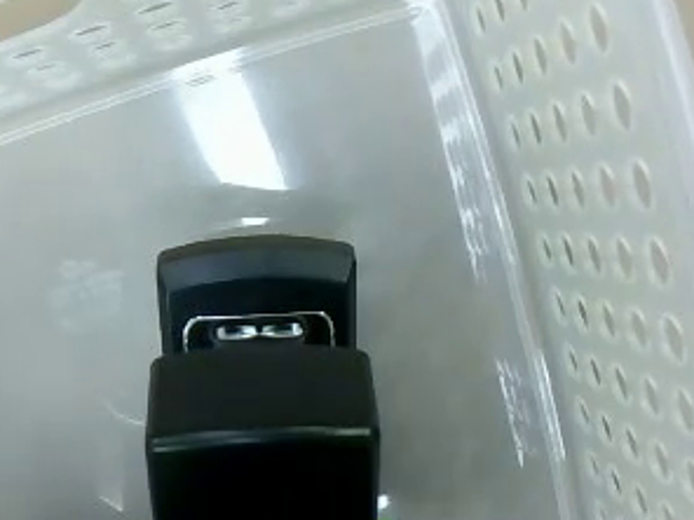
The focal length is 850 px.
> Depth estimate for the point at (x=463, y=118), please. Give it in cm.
19 cm.
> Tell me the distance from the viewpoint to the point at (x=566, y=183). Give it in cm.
16 cm.
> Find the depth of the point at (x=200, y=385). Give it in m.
0.11 m.
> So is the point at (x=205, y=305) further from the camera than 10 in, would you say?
No.
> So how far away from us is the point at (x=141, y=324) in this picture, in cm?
18 cm.
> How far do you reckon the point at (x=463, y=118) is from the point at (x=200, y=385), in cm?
10 cm.
